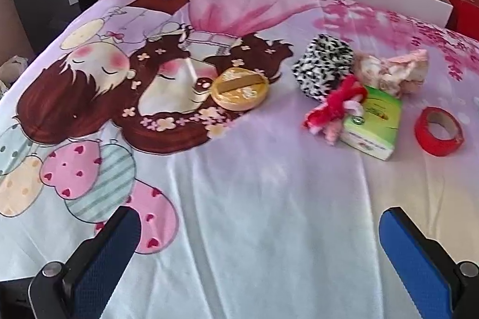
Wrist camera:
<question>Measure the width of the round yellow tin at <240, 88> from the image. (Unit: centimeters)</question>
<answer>About 5.1 centimeters.</answer>
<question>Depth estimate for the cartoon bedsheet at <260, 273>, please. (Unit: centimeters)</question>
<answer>Around 16.6 centimeters.</answer>
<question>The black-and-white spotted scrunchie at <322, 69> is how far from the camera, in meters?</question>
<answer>I'd estimate 0.228 meters.</answer>
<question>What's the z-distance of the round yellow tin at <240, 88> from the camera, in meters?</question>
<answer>Around 0.252 meters.</answer>
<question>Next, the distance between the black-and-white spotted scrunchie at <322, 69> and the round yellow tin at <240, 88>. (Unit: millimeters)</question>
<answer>Straight line: 74 millimeters.</answer>
